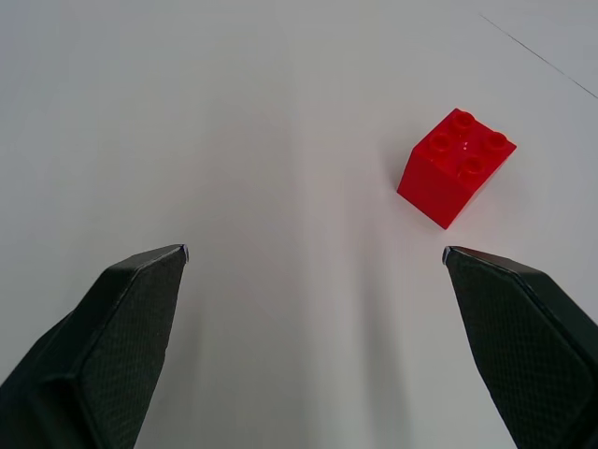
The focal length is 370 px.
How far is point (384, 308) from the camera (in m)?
0.154
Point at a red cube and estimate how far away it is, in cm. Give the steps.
Position in the image: (456, 166)
Endpoints: (415, 206), (484, 125)
Apparent size = √((484 − 415)² + (206 − 125)²) = 106 px
Physical size ≈ 4.4 cm
Depth = focal length × physical size ÷ apparent size = 370 × 4.4 ÷ 106 = 15.4 cm
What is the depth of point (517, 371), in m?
0.069
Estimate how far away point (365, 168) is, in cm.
18.6
